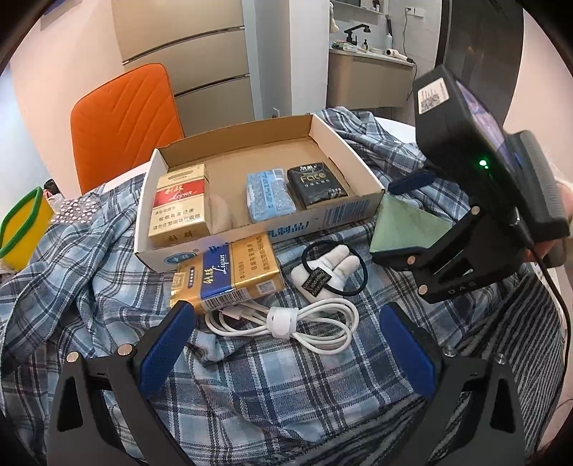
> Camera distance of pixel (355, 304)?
172 mm or so.
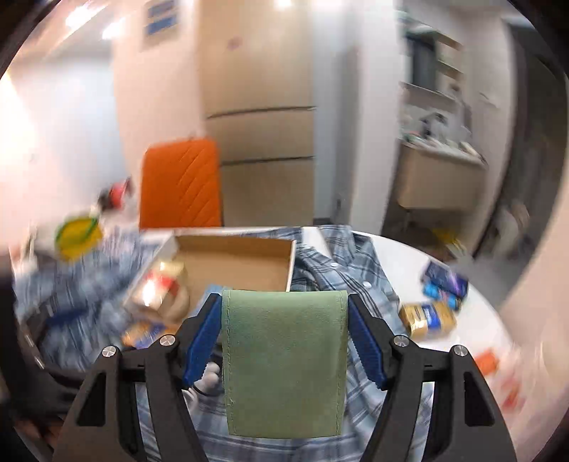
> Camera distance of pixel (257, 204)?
1133 mm or so.
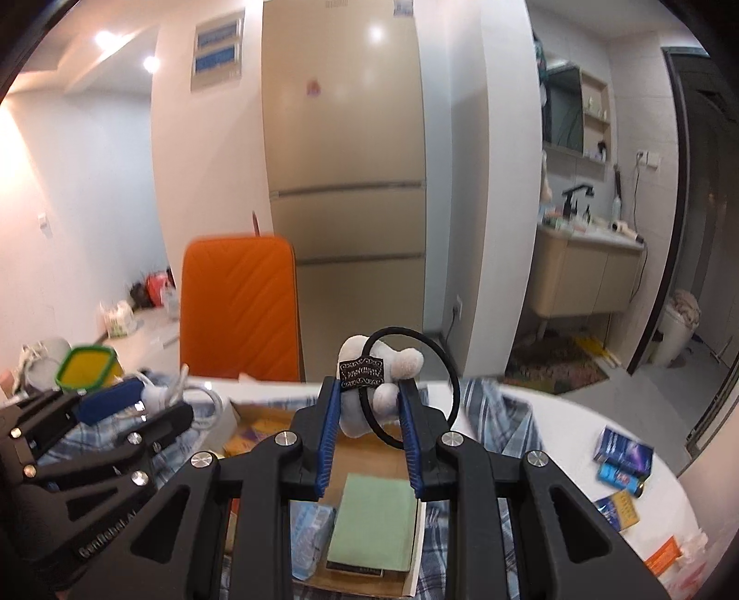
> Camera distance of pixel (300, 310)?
1045 mm or so.
